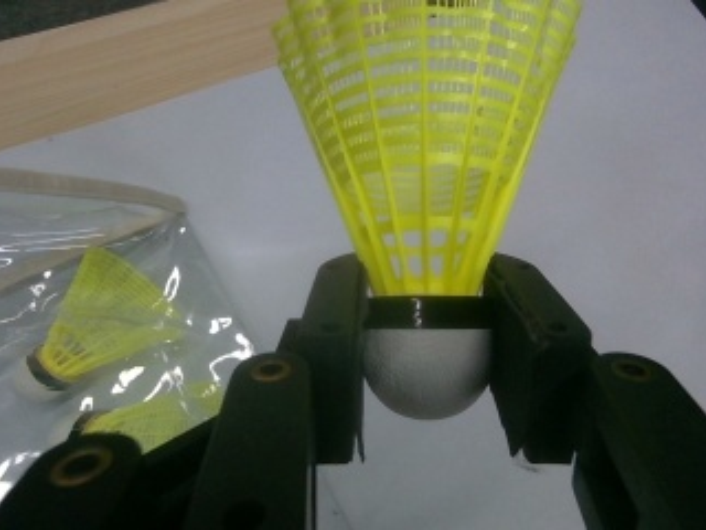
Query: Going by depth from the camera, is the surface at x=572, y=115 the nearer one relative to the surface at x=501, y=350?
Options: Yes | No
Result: No
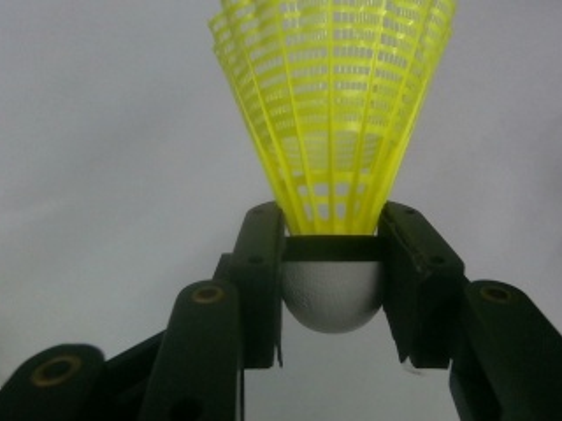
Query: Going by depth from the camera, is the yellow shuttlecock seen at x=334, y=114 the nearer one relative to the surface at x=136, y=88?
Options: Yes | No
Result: Yes
